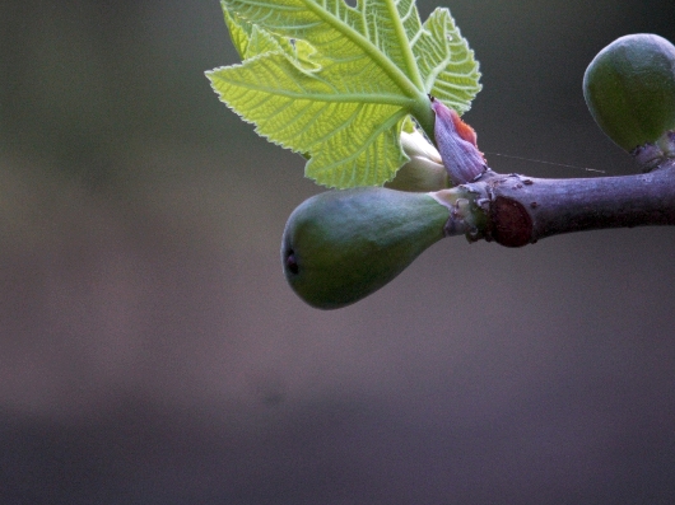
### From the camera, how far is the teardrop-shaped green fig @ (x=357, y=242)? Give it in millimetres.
242 mm

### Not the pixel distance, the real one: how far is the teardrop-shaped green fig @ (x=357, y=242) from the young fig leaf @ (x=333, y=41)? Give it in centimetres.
4.1 cm

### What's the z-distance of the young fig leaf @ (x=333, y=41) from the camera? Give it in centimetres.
26.6 cm

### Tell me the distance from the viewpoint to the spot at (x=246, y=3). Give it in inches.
10.3 in

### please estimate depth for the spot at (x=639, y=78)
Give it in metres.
0.268 m

